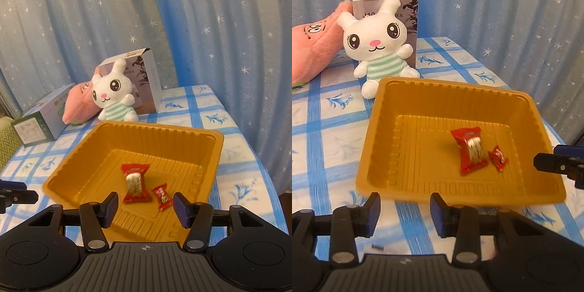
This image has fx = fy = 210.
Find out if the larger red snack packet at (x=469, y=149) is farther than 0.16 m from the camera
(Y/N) Y
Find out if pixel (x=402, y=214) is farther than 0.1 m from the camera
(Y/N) Y
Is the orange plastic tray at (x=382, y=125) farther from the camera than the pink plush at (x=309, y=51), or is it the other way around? The pink plush
